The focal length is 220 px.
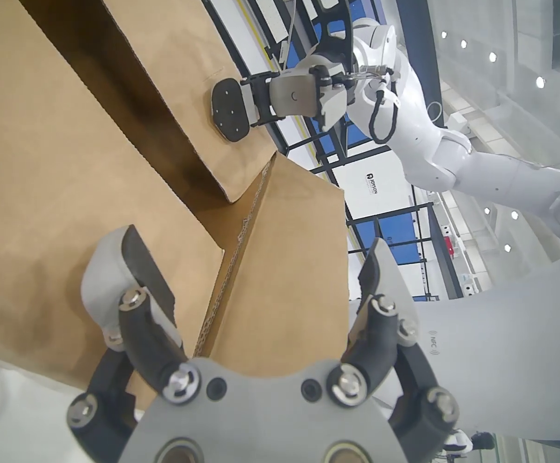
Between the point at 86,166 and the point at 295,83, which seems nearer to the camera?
the point at 86,166

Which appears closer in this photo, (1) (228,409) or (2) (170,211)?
(1) (228,409)

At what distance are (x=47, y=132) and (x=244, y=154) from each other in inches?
7.95

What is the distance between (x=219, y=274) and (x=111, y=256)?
0.115 m

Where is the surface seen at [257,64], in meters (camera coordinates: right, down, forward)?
(-0.226, -1.681, 2.177)

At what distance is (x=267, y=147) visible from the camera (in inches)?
12.17

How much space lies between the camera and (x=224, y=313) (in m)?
0.161

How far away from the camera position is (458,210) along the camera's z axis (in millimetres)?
4220

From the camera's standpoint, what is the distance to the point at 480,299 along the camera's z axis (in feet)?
1.225

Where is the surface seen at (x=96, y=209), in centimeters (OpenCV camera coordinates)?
(-8.8, -1.0, 9.9)

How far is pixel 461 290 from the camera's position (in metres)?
0.993

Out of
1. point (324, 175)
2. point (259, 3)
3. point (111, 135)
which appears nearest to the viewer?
point (111, 135)

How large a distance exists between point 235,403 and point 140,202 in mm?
116

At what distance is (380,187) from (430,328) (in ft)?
10.809

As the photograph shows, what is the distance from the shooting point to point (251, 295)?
0.607 feet

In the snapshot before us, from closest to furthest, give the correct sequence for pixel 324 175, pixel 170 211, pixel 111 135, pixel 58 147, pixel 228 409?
pixel 228 409, pixel 58 147, pixel 111 135, pixel 170 211, pixel 324 175

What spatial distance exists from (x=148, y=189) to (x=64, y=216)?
0.161 ft

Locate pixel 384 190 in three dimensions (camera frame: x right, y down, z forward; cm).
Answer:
(153.4, -60.4, 333.8)

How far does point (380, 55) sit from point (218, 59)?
0.202 m

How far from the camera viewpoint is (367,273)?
0.108m

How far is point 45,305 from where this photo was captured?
0.246 ft

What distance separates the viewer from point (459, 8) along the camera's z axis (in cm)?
373.4

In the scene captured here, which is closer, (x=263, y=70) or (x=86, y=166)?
(x=86, y=166)
